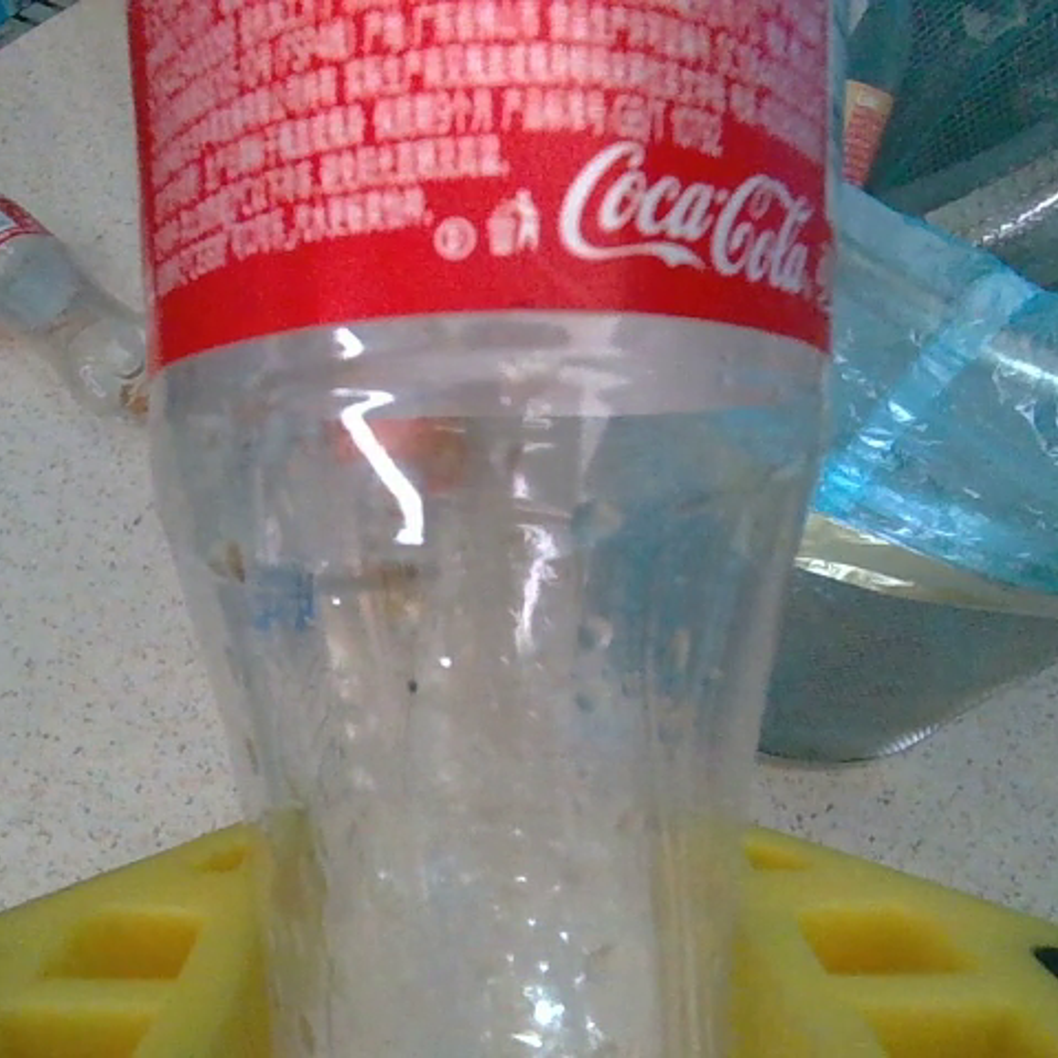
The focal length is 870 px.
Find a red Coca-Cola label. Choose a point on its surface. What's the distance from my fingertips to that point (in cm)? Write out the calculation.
Where the fingertips would meet: pixel (496, 858), depth ≈ 9.3 cm
Red Coca-Cola label: pixel (355, 159), depth ≈ 5.8 cm
Forward = object depth - fingertip depth = 5.8 - 9.3 = -3.5 cm
Right of the fingertips ≈ -1.0 cm
Down from the fingertips ≈ -6.0 cm
Total distance = √(forward² + right² + down²) = √((-3.5)² + (-1.0)² + (-6.0)²) = 7.0 cm
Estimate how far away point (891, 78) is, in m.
0.297
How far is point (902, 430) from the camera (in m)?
0.184
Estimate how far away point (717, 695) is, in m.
0.067
